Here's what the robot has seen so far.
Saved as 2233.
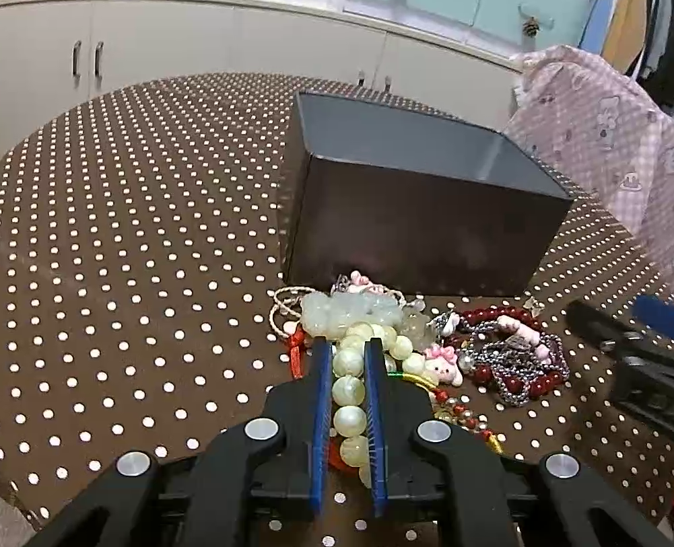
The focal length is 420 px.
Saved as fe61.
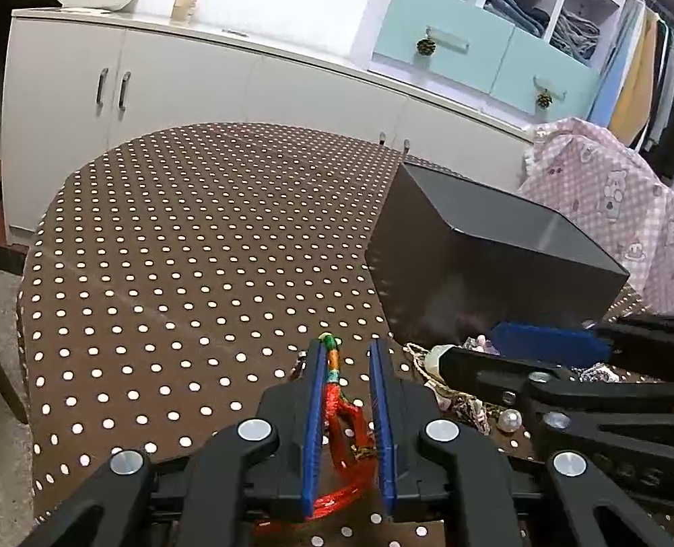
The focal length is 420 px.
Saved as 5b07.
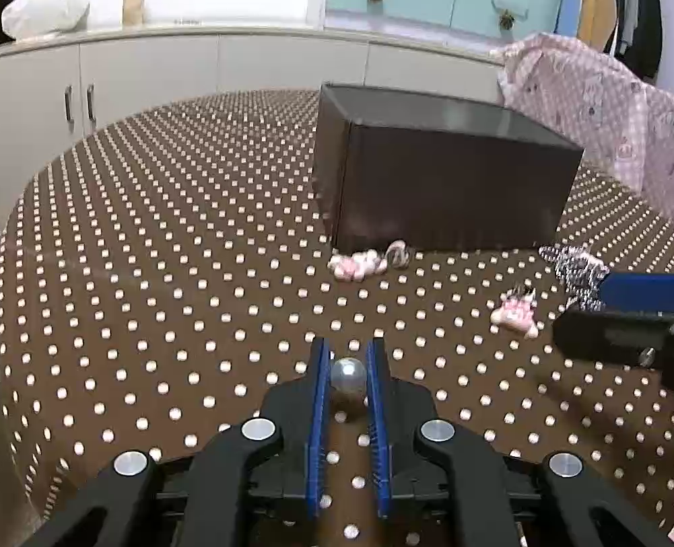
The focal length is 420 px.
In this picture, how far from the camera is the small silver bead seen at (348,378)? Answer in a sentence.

The distance between the lens and the small silver bead seen at (348,378) is 12.4 cm.

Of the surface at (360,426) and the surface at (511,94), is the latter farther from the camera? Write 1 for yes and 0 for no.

1

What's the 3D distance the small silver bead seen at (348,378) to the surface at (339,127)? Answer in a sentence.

The vector from the small silver bead seen at (348,378) to the surface at (339,127) has a length of 11.9 cm.

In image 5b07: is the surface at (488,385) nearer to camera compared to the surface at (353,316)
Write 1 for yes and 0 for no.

1

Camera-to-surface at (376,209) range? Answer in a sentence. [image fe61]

The camera's distance to the surface at (376,209) comes out to 34.8 cm.

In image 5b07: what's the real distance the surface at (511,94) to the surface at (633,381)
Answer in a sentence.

The surface at (633,381) lies at a distance from the surface at (511,94) of about 108.7 cm.

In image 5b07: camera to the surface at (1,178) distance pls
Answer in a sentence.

The picture puts the surface at (1,178) at a depth of 90.6 cm.

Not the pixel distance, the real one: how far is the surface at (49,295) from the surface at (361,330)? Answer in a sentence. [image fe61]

Measured in 3D, the distance from the surface at (49,295) to the surface at (361,330) is 14.9 cm.

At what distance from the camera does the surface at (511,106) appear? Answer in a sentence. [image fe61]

The camera sees the surface at (511,106) at a depth of 109.1 cm.

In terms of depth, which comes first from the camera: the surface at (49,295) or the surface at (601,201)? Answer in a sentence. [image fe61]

Comparing the surface at (49,295) and the surface at (601,201), the smaller distance from the camera belongs to the surface at (49,295).

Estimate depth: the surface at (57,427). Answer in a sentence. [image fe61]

Relative to the camera, the surface at (57,427) sits at a depth of 10.8 cm.

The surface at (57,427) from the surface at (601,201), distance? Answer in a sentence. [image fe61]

The surface at (601,201) lies at a distance from the surface at (57,427) of about 108.5 cm.

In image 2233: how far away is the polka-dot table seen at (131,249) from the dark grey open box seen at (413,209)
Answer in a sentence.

The distance from the dark grey open box seen at (413,209) to the polka-dot table seen at (131,249) is 13.5 cm.

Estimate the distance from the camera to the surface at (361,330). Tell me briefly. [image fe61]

The depth of the surface at (361,330) is 20.5 cm.

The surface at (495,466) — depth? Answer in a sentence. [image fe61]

The camera is separated from the surface at (495,466) by 6.7 cm.

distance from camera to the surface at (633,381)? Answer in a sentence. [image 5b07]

Measured from the camera, the surface at (633,381) is 14.7 cm away.

